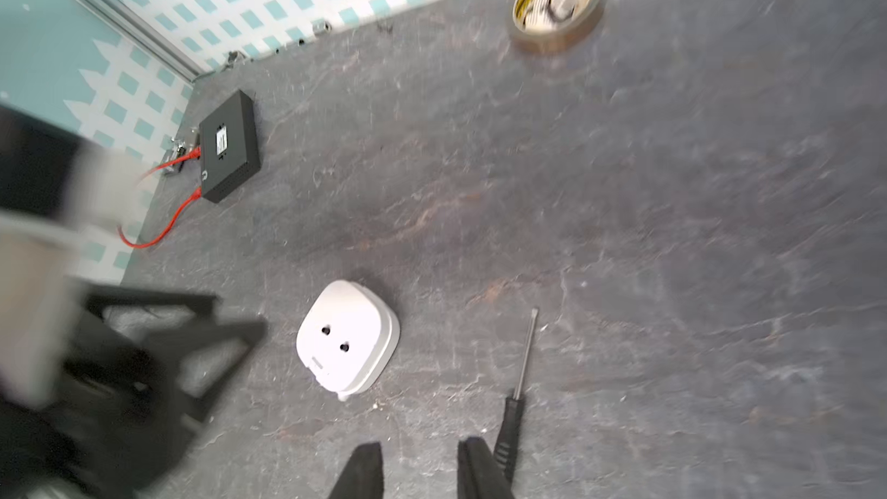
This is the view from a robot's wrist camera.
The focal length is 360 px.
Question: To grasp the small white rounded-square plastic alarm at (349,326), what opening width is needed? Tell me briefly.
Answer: I'd say 3.8 in.

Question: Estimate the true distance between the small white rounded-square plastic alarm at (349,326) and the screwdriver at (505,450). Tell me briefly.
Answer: About 6.8 in, straight-line.

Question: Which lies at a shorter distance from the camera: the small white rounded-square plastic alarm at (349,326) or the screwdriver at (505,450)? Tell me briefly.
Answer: The screwdriver, by the look of it.

